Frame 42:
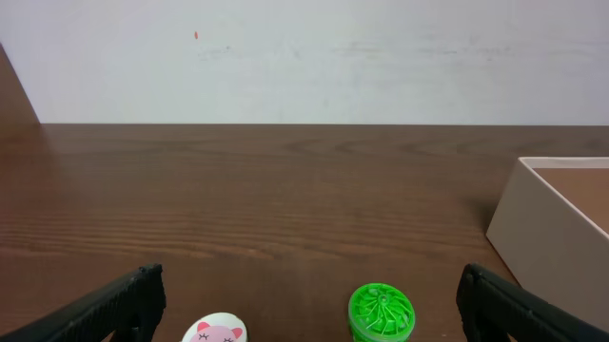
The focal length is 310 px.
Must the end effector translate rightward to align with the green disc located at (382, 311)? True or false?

true

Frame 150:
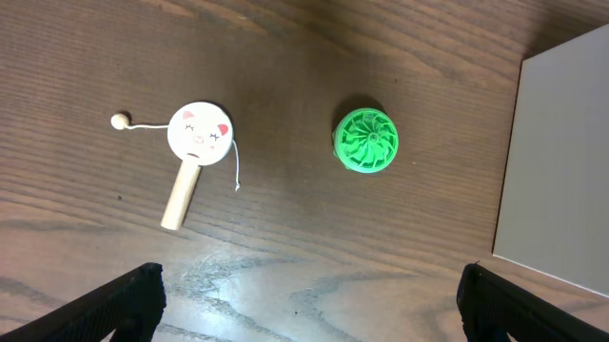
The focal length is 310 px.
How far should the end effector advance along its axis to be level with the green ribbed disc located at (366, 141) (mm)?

156

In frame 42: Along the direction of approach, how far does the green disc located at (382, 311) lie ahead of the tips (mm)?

96

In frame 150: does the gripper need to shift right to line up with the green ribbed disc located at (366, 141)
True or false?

true

